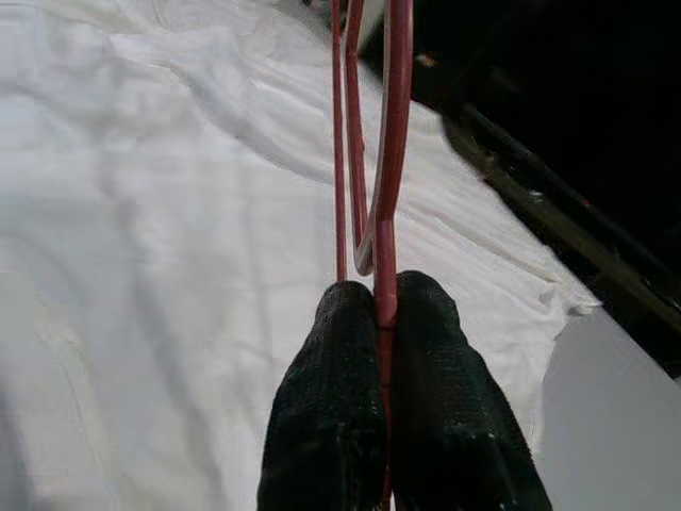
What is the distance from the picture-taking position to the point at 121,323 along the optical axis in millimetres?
173

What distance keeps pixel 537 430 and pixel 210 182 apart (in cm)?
27.8

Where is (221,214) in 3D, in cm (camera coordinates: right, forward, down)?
(-7.2, 26.1, -2.3)

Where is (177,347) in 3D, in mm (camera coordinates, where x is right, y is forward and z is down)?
(-68, 180, 40)

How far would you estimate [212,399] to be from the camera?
0.571 feet

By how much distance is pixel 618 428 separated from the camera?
1.210 ft

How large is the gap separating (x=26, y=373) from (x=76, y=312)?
0.029 meters

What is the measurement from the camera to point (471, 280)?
40.1cm

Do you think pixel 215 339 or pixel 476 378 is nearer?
pixel 476 378

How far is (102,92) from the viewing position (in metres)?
0.255

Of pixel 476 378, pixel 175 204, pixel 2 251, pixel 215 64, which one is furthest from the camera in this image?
pixel 215 64

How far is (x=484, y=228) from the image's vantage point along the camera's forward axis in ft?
1.716

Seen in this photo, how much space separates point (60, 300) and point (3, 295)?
0.017 meters

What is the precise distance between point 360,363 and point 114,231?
0.579 ft

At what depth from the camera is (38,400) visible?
0.453 feet

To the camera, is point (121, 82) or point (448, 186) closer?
point (121, 82)

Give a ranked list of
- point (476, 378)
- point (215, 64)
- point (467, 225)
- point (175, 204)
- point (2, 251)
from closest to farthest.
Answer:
point (476, 378) → point (2, 251) → point (175, 204) → point (215, 64) → point (467, 225)

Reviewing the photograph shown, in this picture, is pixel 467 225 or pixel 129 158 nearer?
pixel 129 158

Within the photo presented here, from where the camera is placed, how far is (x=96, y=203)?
0.207 m

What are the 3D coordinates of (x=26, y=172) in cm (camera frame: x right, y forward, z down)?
(-14.8, 20.2, -3.8)

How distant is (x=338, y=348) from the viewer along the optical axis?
68mm

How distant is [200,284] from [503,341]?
0.851 ft

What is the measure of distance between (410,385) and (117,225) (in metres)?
0.185
